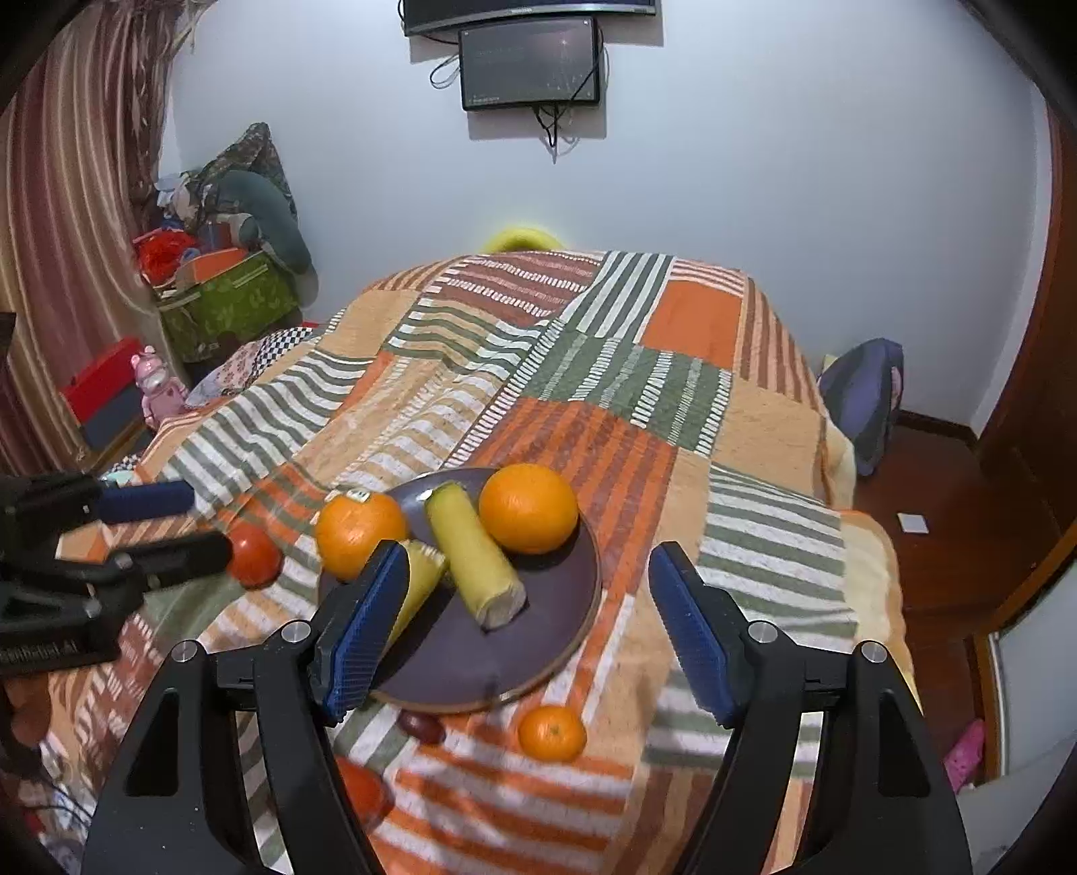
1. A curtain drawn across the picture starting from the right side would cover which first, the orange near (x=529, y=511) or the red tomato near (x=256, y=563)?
the orange
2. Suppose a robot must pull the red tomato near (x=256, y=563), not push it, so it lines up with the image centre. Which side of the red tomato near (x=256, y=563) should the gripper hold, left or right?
right
